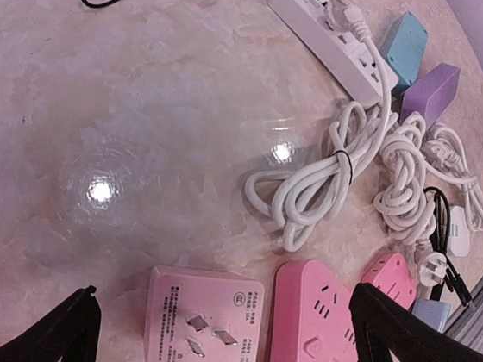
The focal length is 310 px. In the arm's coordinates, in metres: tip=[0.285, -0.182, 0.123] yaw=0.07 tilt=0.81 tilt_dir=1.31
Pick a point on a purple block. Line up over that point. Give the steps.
Purple block: pixel (432, 92)
Where the gripper would land: (187, 287)
Error right in the picture ≈ 0.269 m
Error up in the picture ≈ 0.166 m
Picture right, in the arm's axes = (cos(yaw), sin(yaw)) = (cos(0.07), sin(0.07)) = (0.998, 0.070)
Picture up, in the arm's axes = (-sin(yaw), cos(yaw)) = (-0.070, 0.998)
Move = error right * picture right + error up * picture up = 0.269 * (0.998, 0.070) + 0.166 * (-0.070, 0.998) = (0.257, 0.184) m
Target = tip + move = (0.285, -0.182) + (0.257, 0.184) = (0.542, 0.002) m
Distance to move = sqrt(0.257^2 + 0.184^2) = 0.316 m
Lined up before the move (within 0.02 m)? 0.316 >= 0.02, so no
